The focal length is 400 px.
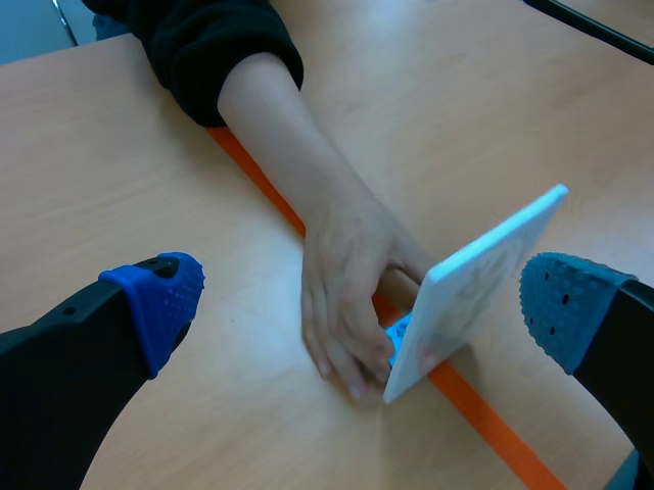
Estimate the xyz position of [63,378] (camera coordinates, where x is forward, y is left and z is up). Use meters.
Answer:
(0.070, 0.047, -0.022)

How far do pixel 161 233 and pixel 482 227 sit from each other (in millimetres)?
292

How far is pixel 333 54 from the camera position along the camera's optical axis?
0.538 meters

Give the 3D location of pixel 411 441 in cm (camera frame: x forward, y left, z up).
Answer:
(26.6, -5.4, -12.6)

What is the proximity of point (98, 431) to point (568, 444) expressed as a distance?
11.81 inches

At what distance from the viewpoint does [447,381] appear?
0.291m

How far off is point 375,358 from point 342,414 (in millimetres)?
48

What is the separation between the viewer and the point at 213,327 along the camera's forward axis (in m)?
0.303

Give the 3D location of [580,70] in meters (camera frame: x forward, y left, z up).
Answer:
(0.561, -0.353, 0.258)

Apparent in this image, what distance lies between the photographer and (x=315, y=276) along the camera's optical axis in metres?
0.295

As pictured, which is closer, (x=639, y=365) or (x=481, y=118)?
(x=639, y=365)

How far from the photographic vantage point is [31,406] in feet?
0.207

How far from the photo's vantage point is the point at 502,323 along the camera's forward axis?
1.054 ft

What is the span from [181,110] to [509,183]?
365 mm

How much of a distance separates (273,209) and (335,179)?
0.087 metres

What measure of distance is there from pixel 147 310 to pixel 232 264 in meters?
0.250

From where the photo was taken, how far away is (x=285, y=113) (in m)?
0.341

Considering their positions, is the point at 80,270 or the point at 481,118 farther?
the point at 481,118

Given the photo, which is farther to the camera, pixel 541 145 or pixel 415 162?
pixel 541 145

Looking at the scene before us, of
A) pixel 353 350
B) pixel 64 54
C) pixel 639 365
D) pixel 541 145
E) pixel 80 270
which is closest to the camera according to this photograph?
pixel 639 365

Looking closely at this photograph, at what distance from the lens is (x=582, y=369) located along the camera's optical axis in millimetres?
90

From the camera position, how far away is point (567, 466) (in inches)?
10.37

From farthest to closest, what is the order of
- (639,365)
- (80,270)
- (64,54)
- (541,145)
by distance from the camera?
(64,54)
(541,145)
(80,270)
(639,365)
